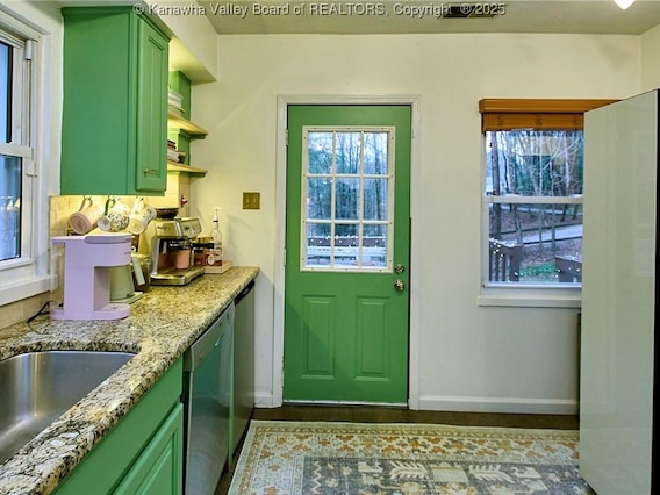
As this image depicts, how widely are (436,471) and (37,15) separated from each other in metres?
2.68

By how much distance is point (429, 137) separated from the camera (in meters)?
2.89

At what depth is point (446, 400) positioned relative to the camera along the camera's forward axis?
2.93 metres

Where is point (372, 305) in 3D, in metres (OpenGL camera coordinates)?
(0.28, -0.39, -2.95)

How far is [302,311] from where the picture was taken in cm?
297

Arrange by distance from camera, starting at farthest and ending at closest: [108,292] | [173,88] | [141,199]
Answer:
[173,88] → [141,199] → [108,292]

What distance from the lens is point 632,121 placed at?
1786 millimetres

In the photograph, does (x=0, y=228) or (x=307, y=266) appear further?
(x=307, y=266)

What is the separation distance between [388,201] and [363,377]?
119 cm

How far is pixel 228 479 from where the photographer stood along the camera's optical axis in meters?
2.11

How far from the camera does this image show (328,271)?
116 inches

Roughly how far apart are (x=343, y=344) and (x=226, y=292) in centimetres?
113

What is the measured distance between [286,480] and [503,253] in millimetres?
1960

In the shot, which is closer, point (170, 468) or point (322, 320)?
point (170, 468)

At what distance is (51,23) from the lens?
1.74 m

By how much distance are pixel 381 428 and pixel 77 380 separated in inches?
74.0

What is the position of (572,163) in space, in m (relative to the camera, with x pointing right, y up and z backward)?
(1.58, 0.55, -2.91)

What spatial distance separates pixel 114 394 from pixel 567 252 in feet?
9.51

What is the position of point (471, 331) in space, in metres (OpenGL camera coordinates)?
(0.94, -0.56, -2.94)

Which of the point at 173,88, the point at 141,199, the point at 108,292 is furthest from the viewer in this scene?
the point at 173,88

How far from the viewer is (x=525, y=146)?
2907mm

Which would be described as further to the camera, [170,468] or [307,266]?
[307,266]

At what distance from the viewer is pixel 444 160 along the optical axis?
9.49ft
